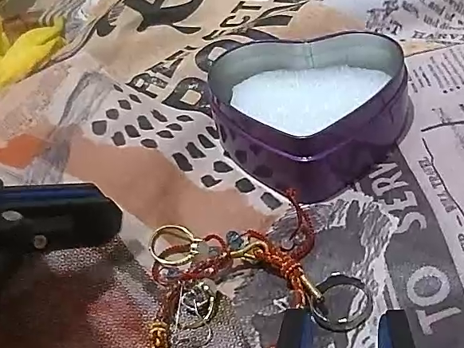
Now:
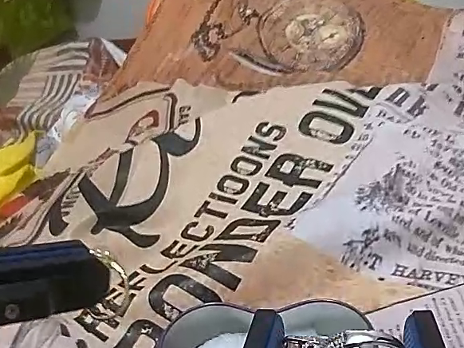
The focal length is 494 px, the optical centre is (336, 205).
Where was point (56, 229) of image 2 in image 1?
[104, 31]
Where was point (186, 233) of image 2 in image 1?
[224, 23]
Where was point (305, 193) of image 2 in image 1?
out of view
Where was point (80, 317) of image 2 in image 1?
[131, 82]
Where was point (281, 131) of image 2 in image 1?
out of view
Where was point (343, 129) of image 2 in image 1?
out of view
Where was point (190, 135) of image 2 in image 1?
out of view
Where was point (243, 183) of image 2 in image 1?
out of view
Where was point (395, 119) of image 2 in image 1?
out of view
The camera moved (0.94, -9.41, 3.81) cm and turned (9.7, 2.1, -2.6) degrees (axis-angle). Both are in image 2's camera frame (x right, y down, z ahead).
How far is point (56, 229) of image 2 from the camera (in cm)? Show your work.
Same point in image 1: (104, 31)
Lens distortion: too large to triangulate
Depth by eye ≈ 28.6 cm
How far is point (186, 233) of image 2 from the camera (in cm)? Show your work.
Same point in image 1: (224, 23)
Lens distortion: too large to triangulate
Depth by eye ≈ 30.8 cm
